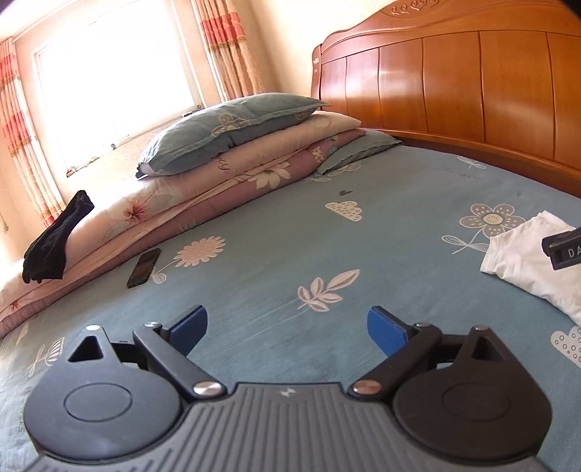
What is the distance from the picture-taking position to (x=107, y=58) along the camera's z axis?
5.091 feet

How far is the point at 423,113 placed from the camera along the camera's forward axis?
838 mm

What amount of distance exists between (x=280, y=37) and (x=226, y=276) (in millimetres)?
2052

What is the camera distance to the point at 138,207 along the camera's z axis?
74.7cm

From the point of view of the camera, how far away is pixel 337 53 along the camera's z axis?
1.180 m

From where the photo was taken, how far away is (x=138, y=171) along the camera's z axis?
0.931m

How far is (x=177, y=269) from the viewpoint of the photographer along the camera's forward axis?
63.5 centimetres

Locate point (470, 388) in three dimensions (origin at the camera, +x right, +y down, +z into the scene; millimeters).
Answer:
(48, 38, 51)

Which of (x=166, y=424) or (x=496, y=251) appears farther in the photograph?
(x=496, y=251)

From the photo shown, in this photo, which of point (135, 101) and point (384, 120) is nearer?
point (384, 120)

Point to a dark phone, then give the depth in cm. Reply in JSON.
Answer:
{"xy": [144, 268], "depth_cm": 69.3}

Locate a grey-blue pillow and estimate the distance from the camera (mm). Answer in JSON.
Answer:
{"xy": [232, 127], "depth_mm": 790}

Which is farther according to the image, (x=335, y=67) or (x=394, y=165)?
(x=335, y=67)

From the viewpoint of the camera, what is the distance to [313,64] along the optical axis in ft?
4.630

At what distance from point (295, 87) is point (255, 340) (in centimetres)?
210.0

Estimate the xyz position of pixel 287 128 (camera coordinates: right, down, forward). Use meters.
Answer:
(0.001, -0.418, 0.912)

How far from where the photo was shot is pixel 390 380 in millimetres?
63

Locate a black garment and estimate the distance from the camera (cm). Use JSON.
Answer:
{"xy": [55, 240], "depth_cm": 62.4}

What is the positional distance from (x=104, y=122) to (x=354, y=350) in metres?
2.549

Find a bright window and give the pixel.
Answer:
[113,76]

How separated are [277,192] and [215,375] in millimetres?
667
